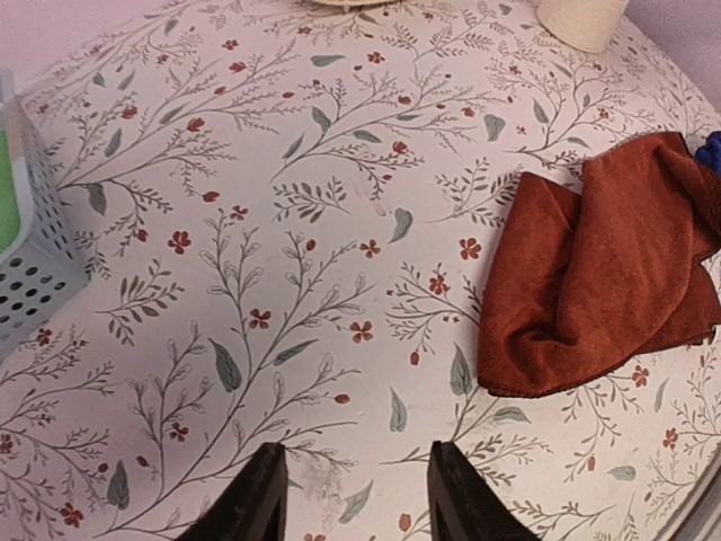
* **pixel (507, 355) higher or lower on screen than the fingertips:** higher
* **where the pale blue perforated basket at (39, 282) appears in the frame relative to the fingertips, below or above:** above
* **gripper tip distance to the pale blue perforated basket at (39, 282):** 8.6 inches
